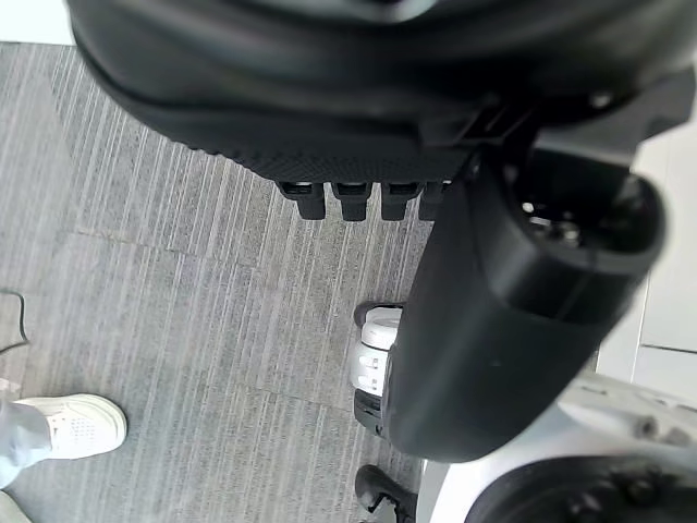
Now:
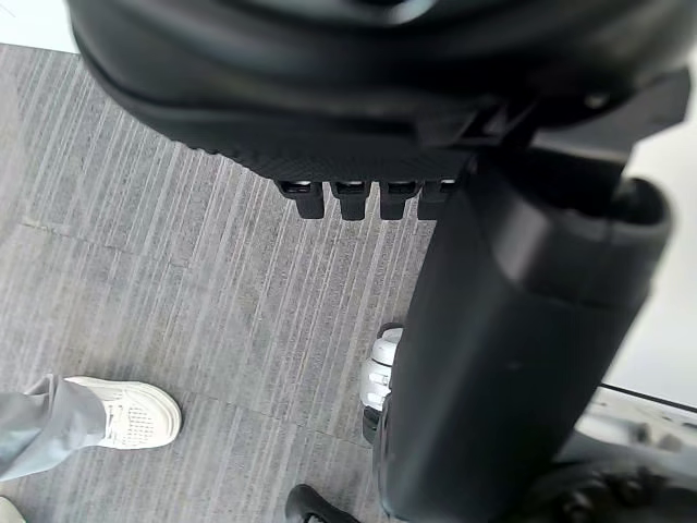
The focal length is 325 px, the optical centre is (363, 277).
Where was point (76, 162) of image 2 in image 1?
[126, 164]
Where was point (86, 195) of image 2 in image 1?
[141, 198]
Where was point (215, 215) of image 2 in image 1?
[279, 210]
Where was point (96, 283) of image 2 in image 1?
[161, 289]
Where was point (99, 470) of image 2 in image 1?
[182, 477]
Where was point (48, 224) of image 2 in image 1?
[103, 231]
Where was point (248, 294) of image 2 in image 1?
[321, 290]
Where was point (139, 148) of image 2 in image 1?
hidden
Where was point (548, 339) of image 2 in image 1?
on the gripper
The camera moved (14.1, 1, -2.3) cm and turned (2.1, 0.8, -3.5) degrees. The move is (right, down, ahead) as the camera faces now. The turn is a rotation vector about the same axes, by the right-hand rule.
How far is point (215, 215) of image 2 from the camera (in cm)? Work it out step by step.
In image 1: (279, 210)
Lens distortion: small
Corrected for the turn = (279, 210) rotated by (-2.1, -0.8, 3.5) degrees = (279, 217)
Parallax in x = 279 - 215 = 64 px
Pixels from centre = 279 - 363 = -84 px
Depth = (focal length · move right - pixels from centre · move ahead) / parallax = (325 · 14.1 - (-84) · (-2.3)) / 64 = (4582.5 - 193.2) / 64 = 4389.3 / 64 = 68.6 cm
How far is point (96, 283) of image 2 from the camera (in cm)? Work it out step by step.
In image 1: (161, 289)
Lens distortion: small
Corrected for the turn = (161, 289) rotated by (-2.1, -0.8, 3.5) degrees = (154, 288)
Parallax in x = 154 - 96 = 58 px
Pixels from centre = 154 - 363 = -209 px
Depth = (focal length · move right - pixels from centre · move ahead) / parallax = (325 · 14.1 - (-209) · (-2.3)) / 58 = (4582.5 - 480.7) / 58 = 4101.8 / 58 = 70.7 cm
